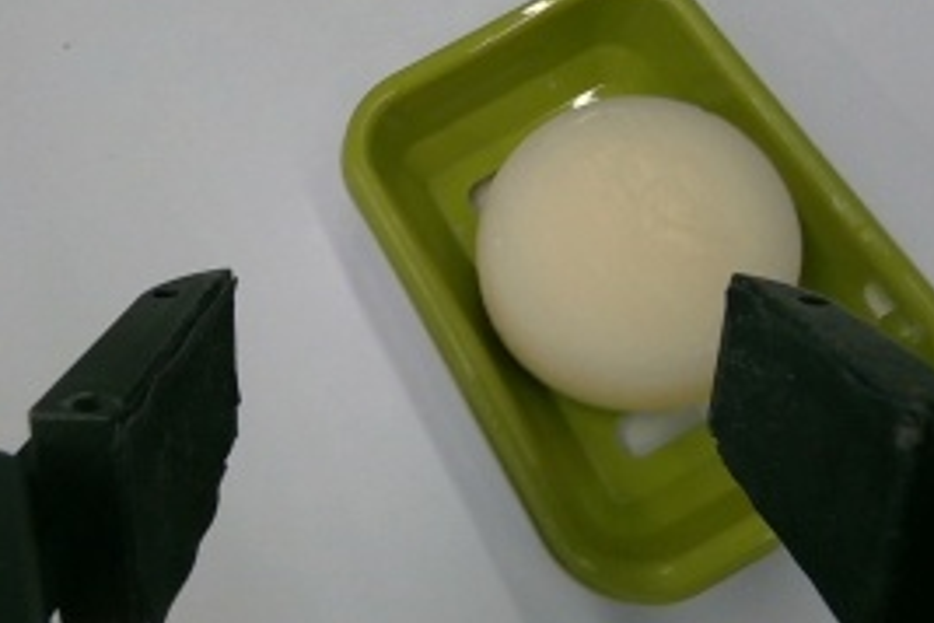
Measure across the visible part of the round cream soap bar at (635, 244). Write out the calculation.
Real span ≈ 6.9 cm
Endpoints: (535, 377), (727, 124)
Span in the image = √((727 - 535)² + (377 - 124)²) = 318 px
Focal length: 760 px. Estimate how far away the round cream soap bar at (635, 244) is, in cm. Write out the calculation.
Depth = focal length × real span / span in the image = 760 × 6.9 / 318 = 16.5 cm
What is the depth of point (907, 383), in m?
0.07
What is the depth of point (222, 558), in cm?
18.9
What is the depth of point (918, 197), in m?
0.19
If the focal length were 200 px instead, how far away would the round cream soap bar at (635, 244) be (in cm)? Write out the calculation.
Depth = focal length × real span / span in the image = 200 × 6.9 / 318 = 4.3 cm
